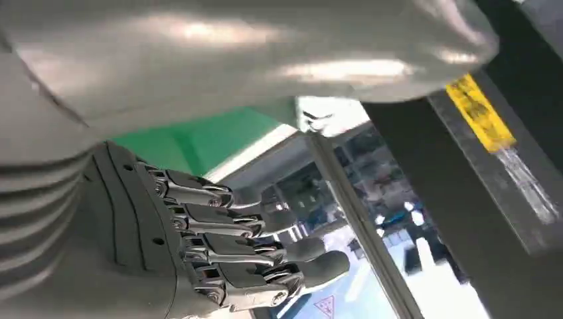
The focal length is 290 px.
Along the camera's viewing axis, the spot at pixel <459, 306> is 224 centimetres out.
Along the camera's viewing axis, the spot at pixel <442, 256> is 236 centimetres out.
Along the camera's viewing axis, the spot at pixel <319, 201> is 281 centimetres out.
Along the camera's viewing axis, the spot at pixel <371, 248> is 252 centimetres out.
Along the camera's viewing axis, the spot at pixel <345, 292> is 256 centimetres out.
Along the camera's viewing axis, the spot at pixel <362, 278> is 252 centimetres out.
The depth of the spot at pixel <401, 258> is 246 centimetres.
